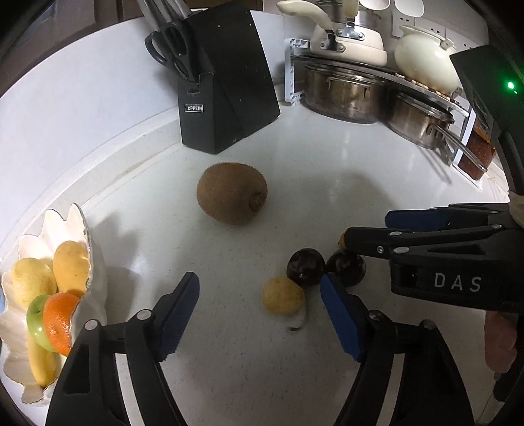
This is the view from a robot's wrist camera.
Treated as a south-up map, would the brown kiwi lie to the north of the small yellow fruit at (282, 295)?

no

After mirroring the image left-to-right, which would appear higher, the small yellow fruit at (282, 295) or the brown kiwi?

the brown kiwi

